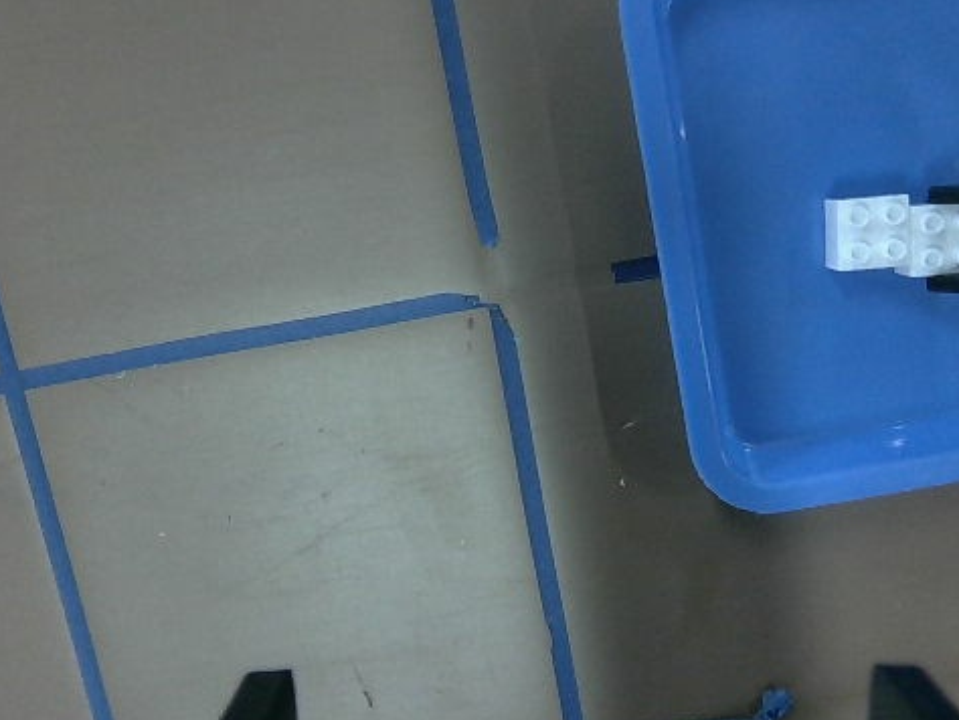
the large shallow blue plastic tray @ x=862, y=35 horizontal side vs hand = right
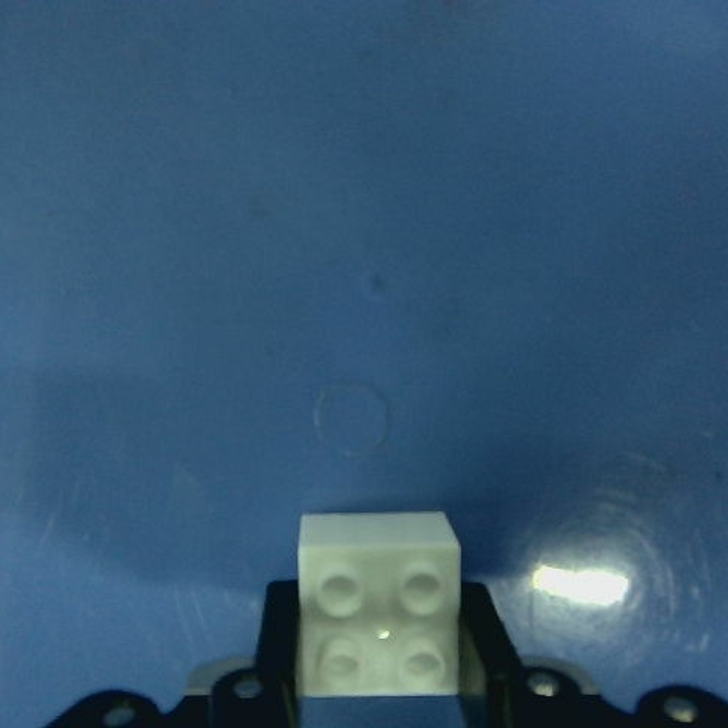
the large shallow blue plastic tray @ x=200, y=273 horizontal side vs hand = left
